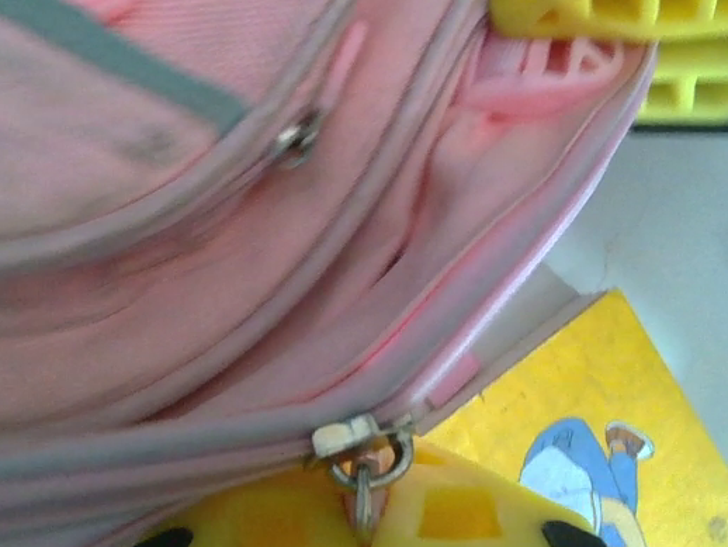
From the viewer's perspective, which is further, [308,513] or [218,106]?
[218,106]

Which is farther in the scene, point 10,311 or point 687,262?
point 687,262

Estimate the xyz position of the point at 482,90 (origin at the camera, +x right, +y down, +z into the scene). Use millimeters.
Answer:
(30, -46, 139)

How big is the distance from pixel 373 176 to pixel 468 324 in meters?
0.054

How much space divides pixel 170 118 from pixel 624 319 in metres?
0.191

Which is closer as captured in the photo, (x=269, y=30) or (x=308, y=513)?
(x=308, y=513)

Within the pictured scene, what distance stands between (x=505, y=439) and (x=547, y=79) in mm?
134

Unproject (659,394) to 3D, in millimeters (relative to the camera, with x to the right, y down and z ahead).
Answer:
(122, 50, 229)

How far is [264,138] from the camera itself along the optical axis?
134 millimetres

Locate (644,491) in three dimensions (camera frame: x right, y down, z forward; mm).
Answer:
(113, 87, 223)

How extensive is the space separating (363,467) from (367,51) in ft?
0.356

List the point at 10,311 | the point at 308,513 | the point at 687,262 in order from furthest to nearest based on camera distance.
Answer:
1. the point at 687,262
2. the point at 10,311
3. the point at 308,513

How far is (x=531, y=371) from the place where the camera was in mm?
215

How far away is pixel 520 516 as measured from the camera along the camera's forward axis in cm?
6.6

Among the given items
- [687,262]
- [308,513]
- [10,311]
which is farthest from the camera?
[687,262]

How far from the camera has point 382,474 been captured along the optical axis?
75 mm

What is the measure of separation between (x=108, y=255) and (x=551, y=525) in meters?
0.100

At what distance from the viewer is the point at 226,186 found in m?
0.129

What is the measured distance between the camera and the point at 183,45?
0.138 metres

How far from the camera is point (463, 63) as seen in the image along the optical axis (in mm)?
144

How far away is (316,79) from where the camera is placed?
13.9 centimetres

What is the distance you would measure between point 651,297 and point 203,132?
0.726ft

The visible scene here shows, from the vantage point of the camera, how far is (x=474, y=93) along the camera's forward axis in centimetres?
14.1
